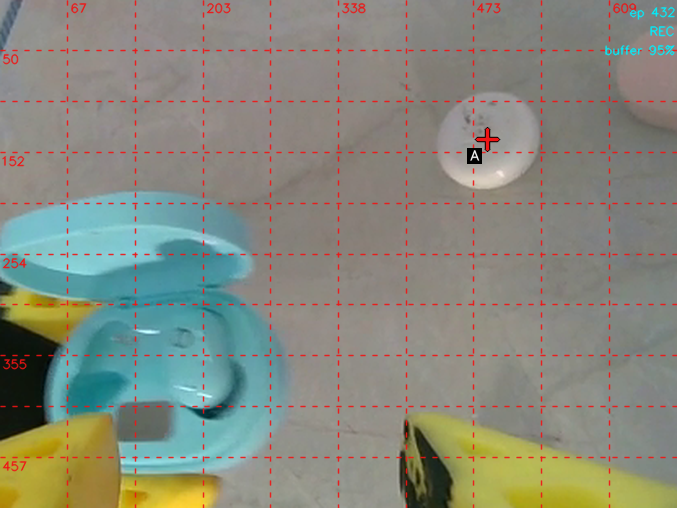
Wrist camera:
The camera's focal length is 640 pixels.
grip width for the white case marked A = 4.9 cm.
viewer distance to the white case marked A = 30.7 cm.
